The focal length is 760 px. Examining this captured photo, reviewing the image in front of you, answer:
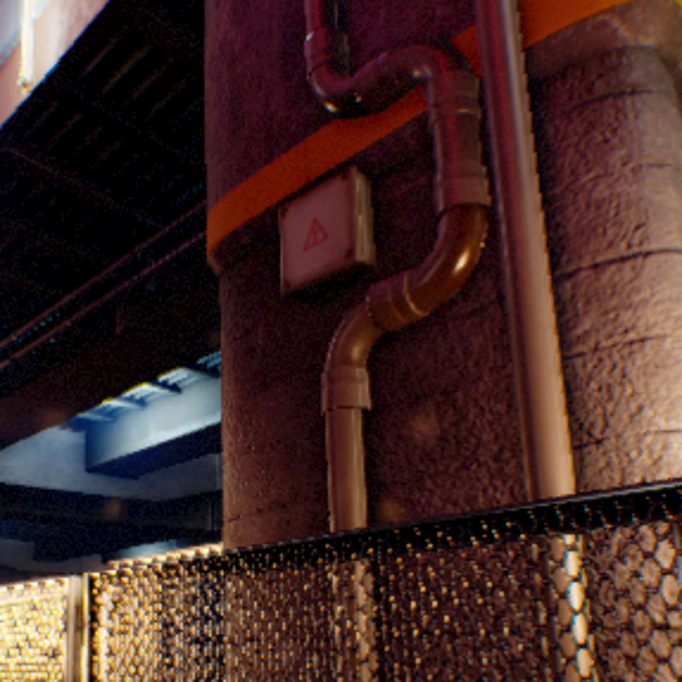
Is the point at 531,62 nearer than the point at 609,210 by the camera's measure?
No

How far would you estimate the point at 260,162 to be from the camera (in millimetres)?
5429

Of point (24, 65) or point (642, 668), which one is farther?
point (24, 65)

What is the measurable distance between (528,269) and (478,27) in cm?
130

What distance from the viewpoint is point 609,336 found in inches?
139

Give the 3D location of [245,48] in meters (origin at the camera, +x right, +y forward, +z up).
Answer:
(-0.73, 5.87, 2.03)

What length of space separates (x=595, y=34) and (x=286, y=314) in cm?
217

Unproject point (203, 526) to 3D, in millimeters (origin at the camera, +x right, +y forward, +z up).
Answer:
(-5591, 29290, -7515)

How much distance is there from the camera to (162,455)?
23342 millimetres

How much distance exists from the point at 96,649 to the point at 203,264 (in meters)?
10.7

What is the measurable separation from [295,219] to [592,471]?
2.38 metres

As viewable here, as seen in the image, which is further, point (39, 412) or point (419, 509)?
point (39, 412)

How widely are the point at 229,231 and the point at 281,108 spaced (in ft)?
2.83

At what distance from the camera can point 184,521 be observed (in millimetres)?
28646

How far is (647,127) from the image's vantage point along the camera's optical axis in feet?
12.5

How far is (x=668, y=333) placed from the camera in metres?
3.45

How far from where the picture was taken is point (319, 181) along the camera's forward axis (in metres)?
4.97

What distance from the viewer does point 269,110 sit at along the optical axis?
5.50 m

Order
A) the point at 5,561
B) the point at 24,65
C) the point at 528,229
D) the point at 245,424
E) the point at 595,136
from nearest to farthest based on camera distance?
1. the point at 528,229
2. the point at 595,136
3. the point at 245,424
4. the point at 24,65
5. the point at 5,561

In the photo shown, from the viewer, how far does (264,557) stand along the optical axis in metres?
2.20

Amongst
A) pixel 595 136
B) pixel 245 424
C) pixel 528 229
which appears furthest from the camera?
pixel 245 424

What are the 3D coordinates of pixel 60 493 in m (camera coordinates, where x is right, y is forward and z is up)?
(-9.40, 23.95, -5.10)

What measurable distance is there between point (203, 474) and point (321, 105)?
25.0 meters
